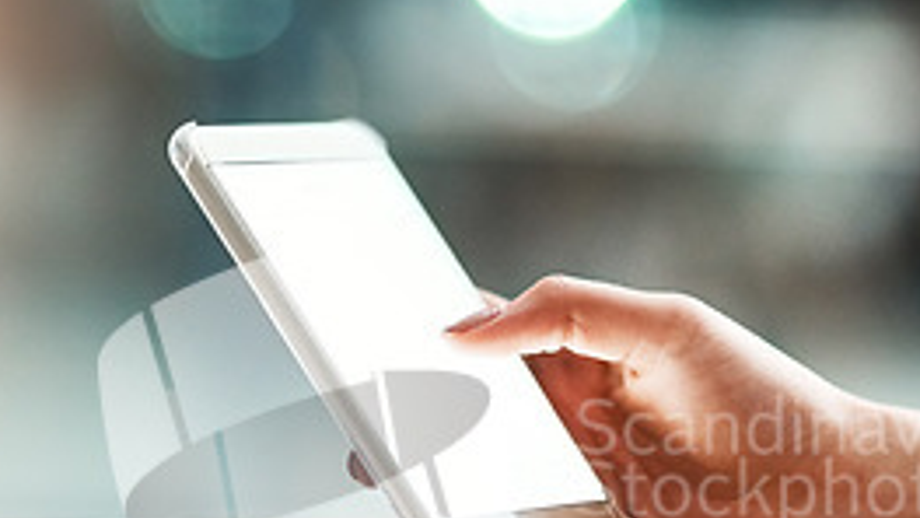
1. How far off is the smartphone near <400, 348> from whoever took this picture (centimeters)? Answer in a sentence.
From where the picture was taken, the smartphone near <400, 348> is about 75.1 centimeters away.
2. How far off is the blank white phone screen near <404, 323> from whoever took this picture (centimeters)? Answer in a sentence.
From where the picture was taken, the blank white phone screen near <404, 323> is about 76.1 centimeters away.
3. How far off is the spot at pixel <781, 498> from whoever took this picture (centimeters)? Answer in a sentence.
From where the picture was taken, the spot at pixel <781, 498> is about 77.1 centimeters away.
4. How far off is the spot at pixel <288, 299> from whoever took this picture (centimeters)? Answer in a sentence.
From where the picture was taken, the spot at pixel <288, 299> is about 74.1 centimeters away.
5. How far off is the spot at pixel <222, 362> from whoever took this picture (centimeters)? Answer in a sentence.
From where the picture was taken, the spot at pixel <222, 362> is about 97.8 centimeters away.
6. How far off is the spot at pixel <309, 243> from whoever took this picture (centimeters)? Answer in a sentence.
From where the picture was taken, the spot at pixel <309, 243> is about 76.3 centimeters away.
